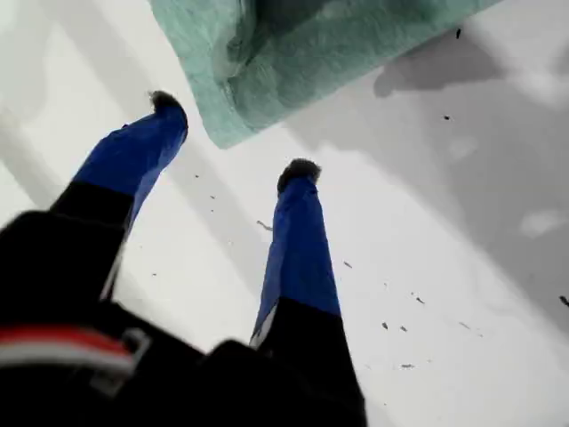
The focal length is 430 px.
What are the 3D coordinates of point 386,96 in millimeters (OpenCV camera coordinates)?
(42, -47, 176)

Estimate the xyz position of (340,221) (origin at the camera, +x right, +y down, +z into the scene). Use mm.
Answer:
(30, 4, 224)

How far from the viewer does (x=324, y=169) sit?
211 mm

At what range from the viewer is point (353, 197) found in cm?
21.1

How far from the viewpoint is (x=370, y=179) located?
20.1 centimetres

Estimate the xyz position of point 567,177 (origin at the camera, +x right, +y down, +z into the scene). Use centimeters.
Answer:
(10.3, -1.3, 15.9)

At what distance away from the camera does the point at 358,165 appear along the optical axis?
0.656 feet

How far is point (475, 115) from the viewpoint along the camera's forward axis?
164mm

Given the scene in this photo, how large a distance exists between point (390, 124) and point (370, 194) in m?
0.037

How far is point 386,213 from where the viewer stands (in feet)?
0.679

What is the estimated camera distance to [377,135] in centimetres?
18.8

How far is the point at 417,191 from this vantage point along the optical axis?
0.193 m

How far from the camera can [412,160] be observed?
186 millimetres
